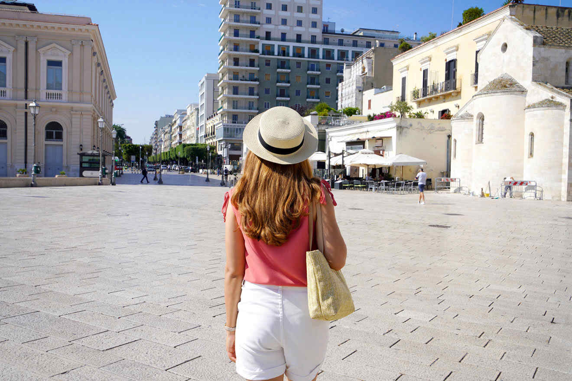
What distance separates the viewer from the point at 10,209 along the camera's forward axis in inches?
544

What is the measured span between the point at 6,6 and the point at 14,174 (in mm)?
16859

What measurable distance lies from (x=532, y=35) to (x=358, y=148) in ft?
51.7

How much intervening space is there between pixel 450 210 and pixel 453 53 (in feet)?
69.2

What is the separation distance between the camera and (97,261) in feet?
22.9

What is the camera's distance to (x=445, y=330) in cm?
451

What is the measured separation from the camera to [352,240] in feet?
31.6

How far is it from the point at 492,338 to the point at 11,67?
139 ft

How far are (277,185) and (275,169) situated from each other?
87mm

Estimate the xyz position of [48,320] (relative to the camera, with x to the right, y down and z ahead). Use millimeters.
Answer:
(-2233, 1222, 4406)

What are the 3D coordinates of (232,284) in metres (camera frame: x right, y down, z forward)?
(-0.27, 0.47, 2.37)

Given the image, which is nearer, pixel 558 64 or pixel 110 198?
pixel 110 198

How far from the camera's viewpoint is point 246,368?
2.20 metres

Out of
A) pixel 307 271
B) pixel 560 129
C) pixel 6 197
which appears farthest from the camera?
pixel 560 129

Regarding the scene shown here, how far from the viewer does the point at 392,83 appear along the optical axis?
49.1 meters

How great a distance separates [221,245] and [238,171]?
58215 mm

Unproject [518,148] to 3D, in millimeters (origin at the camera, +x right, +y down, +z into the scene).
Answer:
(12602, -2262, 25328)

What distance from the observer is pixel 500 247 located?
9.26m

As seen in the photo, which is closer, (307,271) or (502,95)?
(307,271)

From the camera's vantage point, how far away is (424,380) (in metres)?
3.44

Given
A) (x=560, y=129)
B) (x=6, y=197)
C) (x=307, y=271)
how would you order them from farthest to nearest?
(x=560, y=129) > (x=6, y=197) > (x=307, y=271)

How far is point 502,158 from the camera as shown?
2569 cm
